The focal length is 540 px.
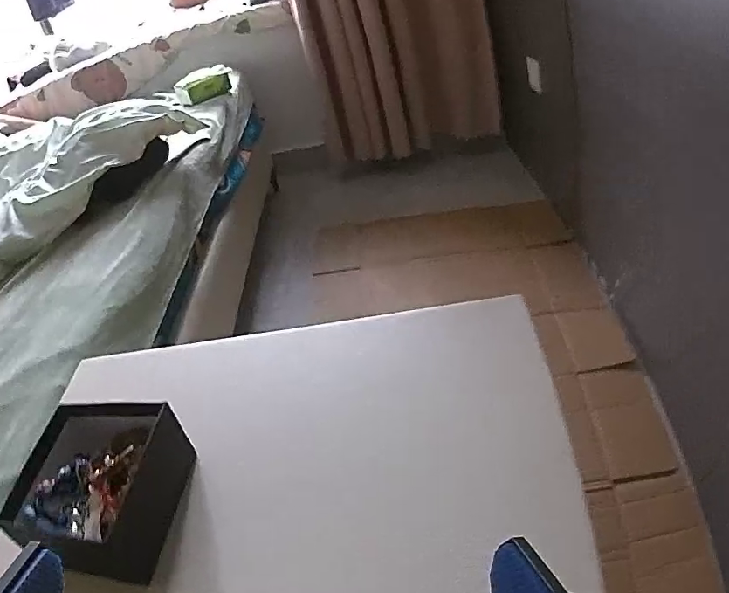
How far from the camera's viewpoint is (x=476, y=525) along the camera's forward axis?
0.976 ft

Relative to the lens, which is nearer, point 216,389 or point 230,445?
point 230,445

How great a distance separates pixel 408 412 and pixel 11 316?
57.9 cm

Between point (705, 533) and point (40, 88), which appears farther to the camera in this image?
point (40, 88)

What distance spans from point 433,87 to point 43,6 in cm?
168.3

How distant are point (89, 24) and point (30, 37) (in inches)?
13.20

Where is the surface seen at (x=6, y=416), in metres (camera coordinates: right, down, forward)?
(-0.367, 0.112, 0.454)

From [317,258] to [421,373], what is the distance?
106.7 cm

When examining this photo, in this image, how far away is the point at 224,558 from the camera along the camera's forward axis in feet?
1.00

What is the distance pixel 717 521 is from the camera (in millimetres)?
632

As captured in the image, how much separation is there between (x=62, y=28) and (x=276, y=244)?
206.4 centimetres

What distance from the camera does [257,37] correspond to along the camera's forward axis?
1.66 meters

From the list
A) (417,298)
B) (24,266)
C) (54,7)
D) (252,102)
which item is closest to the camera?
(24,266)

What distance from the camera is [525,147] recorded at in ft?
5.34

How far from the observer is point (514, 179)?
1.66 m

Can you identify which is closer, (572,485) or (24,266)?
(572,485)

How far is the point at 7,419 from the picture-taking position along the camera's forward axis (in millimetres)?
450

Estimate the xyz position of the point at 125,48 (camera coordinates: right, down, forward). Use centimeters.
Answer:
(-80.6, -93.9, 166.6)

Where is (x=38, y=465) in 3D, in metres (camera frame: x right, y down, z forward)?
(-0.239, 0.119, 0.330)

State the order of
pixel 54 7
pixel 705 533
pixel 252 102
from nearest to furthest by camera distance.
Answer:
1. pixel 705 533
2. pixel 252 102
3. pixel 54 7

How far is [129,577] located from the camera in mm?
286

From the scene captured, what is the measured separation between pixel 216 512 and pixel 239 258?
0.93 m

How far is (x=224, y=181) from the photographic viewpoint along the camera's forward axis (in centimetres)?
120.6
